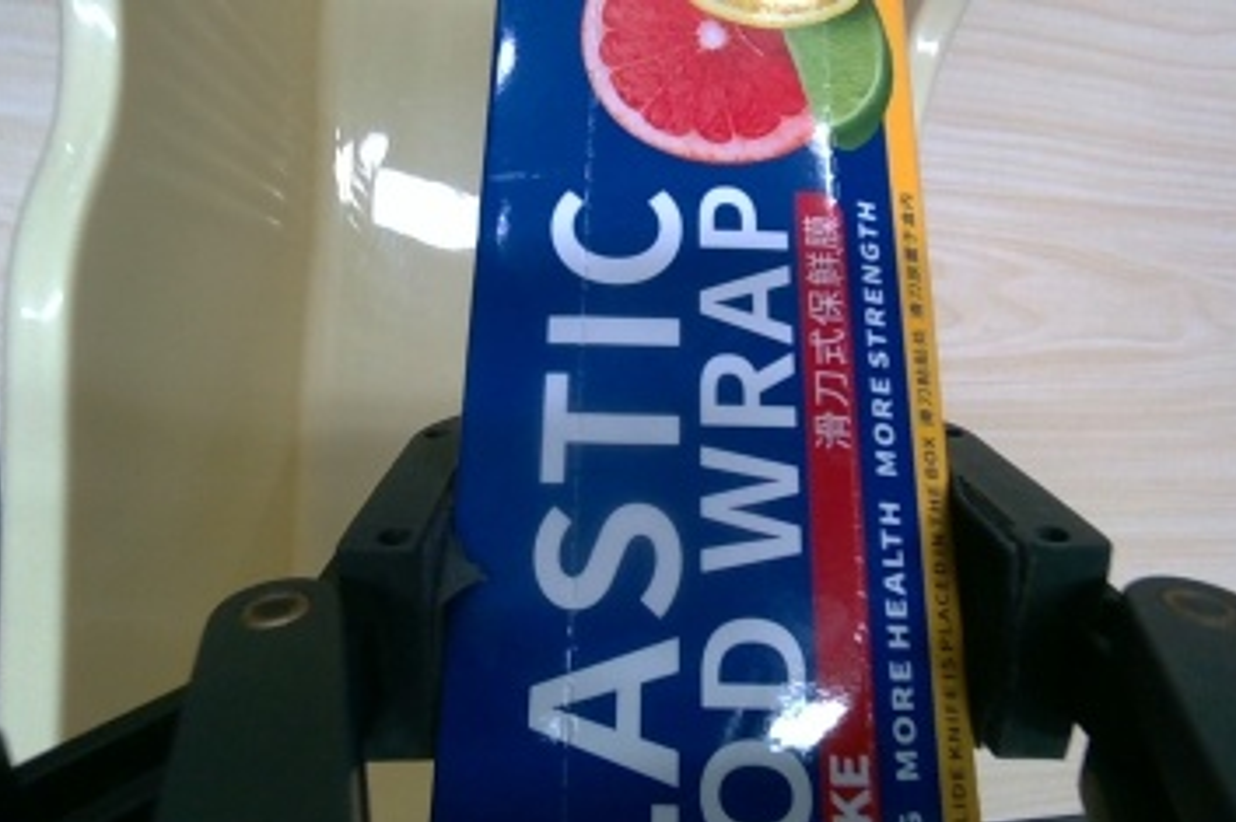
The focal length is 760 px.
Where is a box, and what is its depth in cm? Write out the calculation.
Location: (691, 456)
Opposite edges: (463, 419), (940, 419)
Span in the image = 940 - 463 = 477 px
Real span ≈ 5.4 cm
Depth = focal length · real span / span in the image = 760 · 5.4 / 477 = 8.6 cm
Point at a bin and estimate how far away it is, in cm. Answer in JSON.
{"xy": [215, 264], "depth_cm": 18.7}
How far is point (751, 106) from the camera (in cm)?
9.6
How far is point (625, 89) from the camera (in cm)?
9.6
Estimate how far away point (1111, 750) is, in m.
0.069
